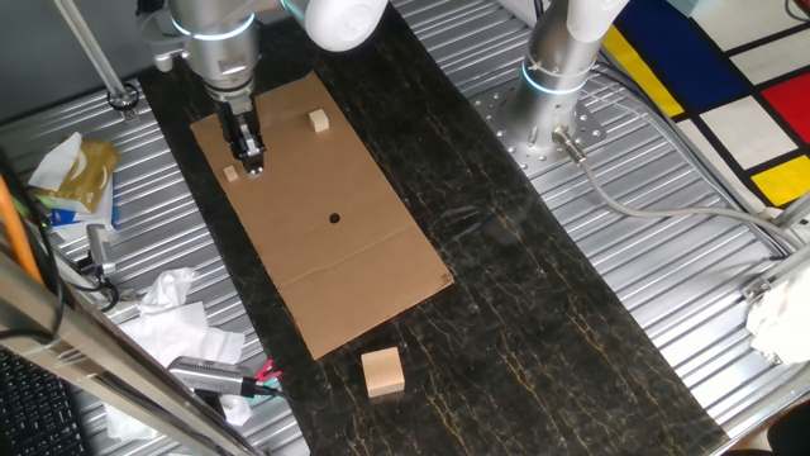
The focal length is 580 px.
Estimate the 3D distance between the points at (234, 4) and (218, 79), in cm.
11.5
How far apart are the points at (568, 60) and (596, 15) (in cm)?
10.3
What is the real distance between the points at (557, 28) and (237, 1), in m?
0.532
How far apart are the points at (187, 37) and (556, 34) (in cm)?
58.5
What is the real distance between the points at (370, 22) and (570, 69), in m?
0.479
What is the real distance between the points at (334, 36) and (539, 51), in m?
0.490
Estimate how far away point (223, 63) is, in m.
0.743
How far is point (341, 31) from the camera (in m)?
0.659
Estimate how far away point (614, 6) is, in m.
0.911
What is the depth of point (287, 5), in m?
0.676
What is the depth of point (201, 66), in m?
0.748
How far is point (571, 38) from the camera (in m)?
0.961
